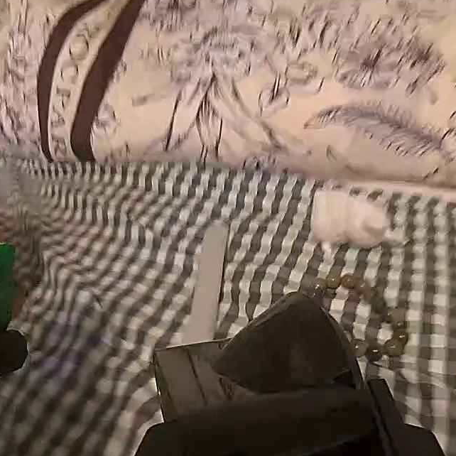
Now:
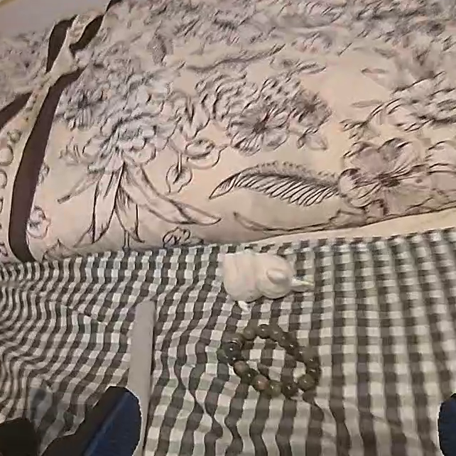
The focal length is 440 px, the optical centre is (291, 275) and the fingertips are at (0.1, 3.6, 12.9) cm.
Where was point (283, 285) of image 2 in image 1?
[376, 235]
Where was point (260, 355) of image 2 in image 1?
[342, 307]
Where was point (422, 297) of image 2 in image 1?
out of view
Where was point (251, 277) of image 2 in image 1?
[343, 221]
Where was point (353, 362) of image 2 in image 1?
[442, 335]
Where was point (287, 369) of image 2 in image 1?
[372, 328]
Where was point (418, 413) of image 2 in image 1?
out of view
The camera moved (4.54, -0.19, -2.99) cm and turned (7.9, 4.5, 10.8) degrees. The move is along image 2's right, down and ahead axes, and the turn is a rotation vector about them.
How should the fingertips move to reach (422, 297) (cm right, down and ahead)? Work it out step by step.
In image 1: out of view, so can't triangulate
Depth by eye ≈ 35.7 cm
Right of the camera ≈ 11.1 cm
Down from the camera ≈ 1.8 cm
Offset = (right, down, depth) - fingertips = (11.1, 1.8, 35.7) - (0.1, 3.6, 12.9) = (11.0, -1.8, 22.8) cm
Is that point where the fingertips would close? no
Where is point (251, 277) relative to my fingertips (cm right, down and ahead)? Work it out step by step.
In image 1: (343, 221)
Lens distortion: small
Without the rotation = (343, 221) rotated by (-7.9, -4.5, -10.8) degrees = (303, 276)
Parallax in x = 303 - 251 = 52 px
Pixels from centre = 303 - 291 = 12 px
Depth = (focal length * move right - pixels from centre * move ahead) / parallax = (440 * 4.54 - 12 * (-2.99)) / 52 = (1997.6 - (-35.88)) / 52 = 2033.48 / 52 = 39.1 cm
Right of the camera = (x - centre x) * depth / focal length = (251 - 291) * 39.1 / 440 = -3.6 cm
Down from the camera = (y - centre y) * depth / focal length = (277 - 275) * 39.1 / 440 = 0.2 cm
Offset = (right, down, depth) - fingertips = (-3.6, 0.2, 39.1) - (0.1, 3.6, 12.9) = (-3.7, -3.4, 26.2) cm
Is that point where the fingertips would close? no
